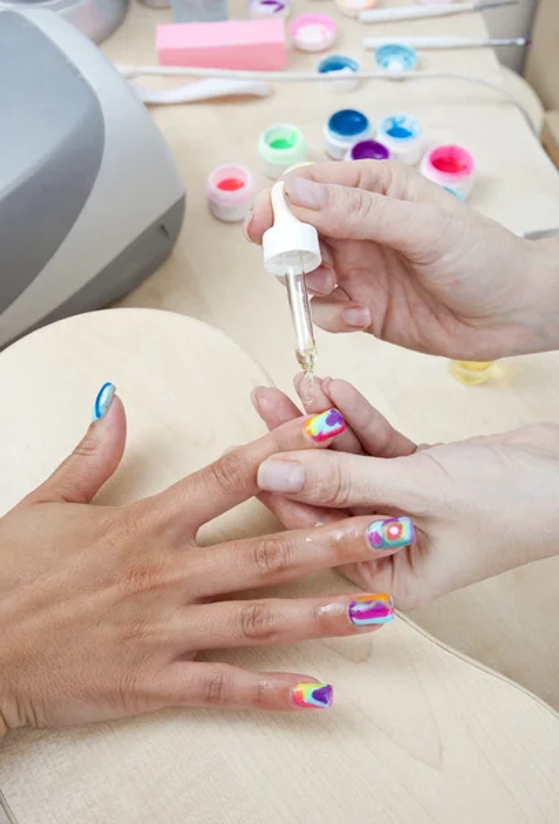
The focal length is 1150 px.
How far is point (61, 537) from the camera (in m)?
0.496
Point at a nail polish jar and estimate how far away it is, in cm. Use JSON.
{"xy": [230, 192], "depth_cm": 66.9}
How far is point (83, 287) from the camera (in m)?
0.618
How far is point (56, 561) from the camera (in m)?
0.491
